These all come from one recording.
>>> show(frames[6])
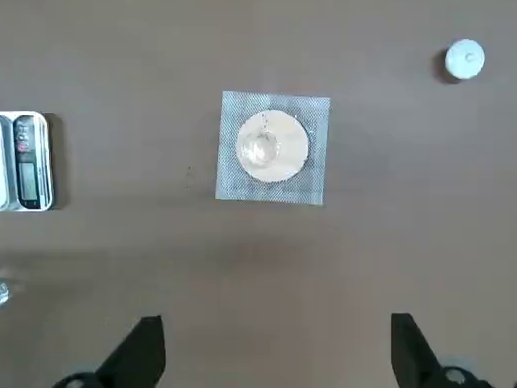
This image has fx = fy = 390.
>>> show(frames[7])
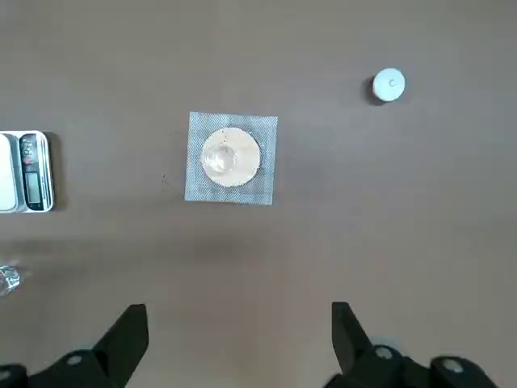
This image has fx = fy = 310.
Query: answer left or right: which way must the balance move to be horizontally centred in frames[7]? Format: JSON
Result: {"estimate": "right"}
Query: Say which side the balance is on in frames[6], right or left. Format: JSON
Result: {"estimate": "left"}
